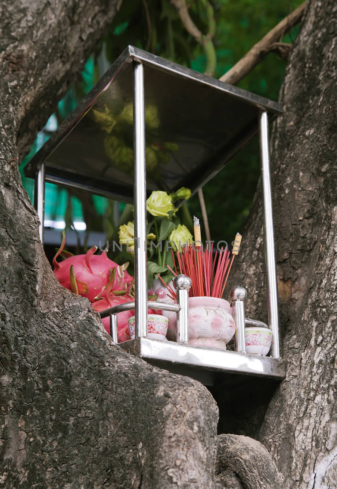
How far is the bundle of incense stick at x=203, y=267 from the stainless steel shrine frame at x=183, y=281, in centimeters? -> About 10.2 centimeters.
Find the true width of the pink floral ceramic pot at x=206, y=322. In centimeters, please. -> About 10.9 centimeters.
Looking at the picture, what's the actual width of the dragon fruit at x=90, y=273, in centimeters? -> About 9.1 centimeters.
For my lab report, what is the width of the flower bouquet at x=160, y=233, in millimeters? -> About 144 millimeters.
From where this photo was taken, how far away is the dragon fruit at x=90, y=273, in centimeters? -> About 146.3 centimeters.
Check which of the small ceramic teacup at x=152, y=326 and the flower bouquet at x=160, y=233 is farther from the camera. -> The flower bouquet.
